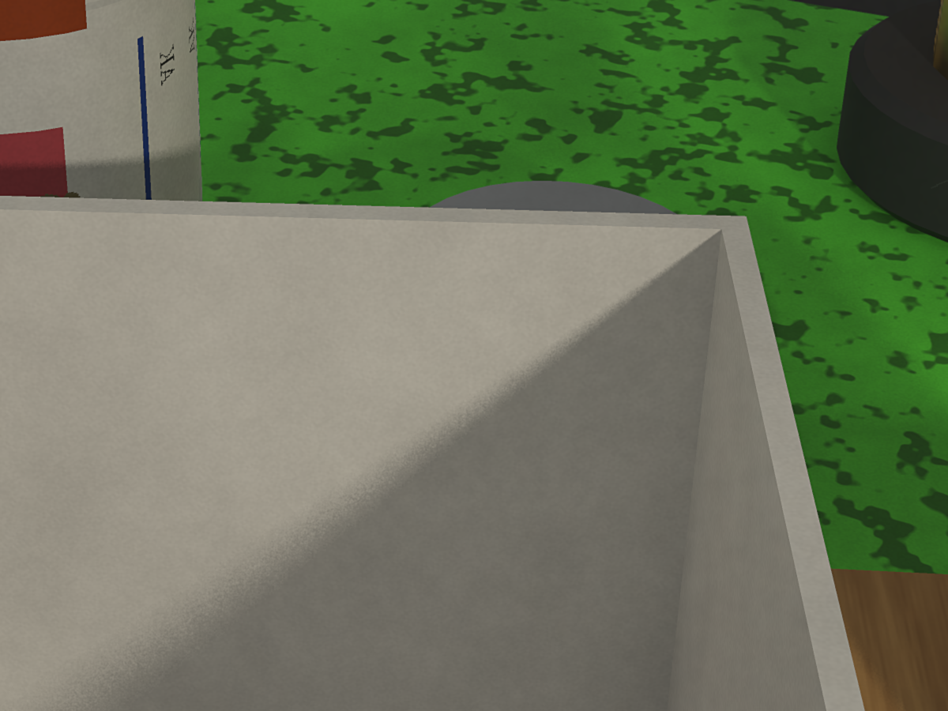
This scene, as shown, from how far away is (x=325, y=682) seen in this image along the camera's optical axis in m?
0.409

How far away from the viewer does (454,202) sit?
53.7 centimetres

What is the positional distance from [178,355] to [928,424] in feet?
0.739

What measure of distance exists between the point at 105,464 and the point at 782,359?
22.0 cm

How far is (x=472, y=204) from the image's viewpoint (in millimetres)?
536

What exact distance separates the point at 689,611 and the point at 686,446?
30mm

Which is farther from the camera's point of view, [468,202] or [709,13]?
[709,13]

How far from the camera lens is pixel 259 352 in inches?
14.48

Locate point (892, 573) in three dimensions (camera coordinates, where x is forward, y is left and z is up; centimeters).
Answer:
(47.2, -9.3, -4.8)

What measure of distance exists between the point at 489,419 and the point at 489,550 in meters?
0.029

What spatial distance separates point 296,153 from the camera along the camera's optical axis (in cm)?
63.1

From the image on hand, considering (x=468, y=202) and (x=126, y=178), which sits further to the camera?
(x=468, y=202)

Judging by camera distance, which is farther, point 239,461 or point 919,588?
point 919,588

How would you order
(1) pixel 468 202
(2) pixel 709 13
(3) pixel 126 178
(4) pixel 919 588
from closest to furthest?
(3) pixel 126 178 → (4) pixel 919 588 → (1) pixel 468 202 → (2) pixel 709 13

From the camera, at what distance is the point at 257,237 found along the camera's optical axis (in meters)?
0.356

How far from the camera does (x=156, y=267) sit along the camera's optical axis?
358 millimetres

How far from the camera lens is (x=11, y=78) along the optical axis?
14.98 inches

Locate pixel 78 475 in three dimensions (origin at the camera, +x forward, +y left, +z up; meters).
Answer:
(0.382, 0.071, -0.021)

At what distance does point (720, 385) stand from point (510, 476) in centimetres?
4.9

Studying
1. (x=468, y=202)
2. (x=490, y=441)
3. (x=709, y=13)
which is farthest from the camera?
(x=709, y=13)

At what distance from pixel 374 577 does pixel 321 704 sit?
0.108 feet

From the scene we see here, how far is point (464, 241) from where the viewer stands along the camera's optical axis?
1.169 ft

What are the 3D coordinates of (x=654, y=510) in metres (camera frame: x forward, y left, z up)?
(0.387, -0.033, -0.028)
